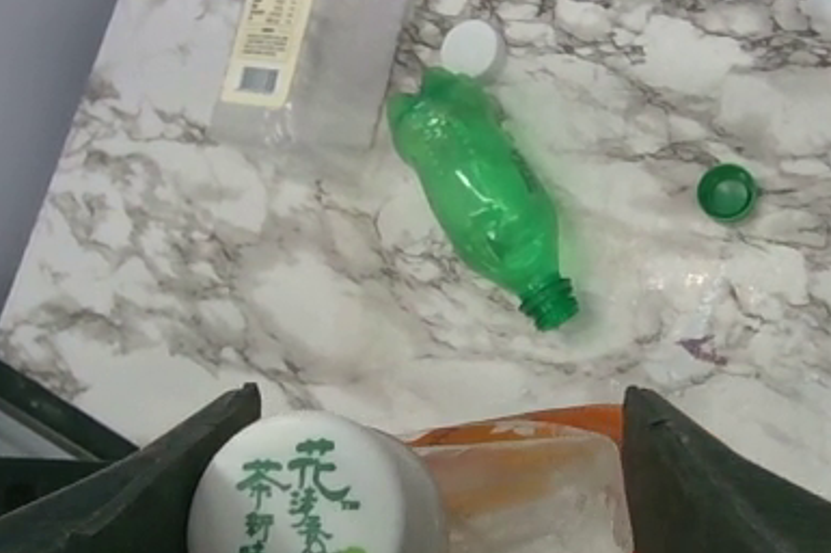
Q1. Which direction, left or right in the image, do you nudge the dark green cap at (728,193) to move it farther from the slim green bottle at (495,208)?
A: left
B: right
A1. B

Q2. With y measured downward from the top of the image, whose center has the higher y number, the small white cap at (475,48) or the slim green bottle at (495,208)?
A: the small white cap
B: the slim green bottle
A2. B

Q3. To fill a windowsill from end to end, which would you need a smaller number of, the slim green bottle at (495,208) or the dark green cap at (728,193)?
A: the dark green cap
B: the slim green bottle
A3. B

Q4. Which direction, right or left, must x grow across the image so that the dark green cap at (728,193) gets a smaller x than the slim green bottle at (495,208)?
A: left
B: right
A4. A

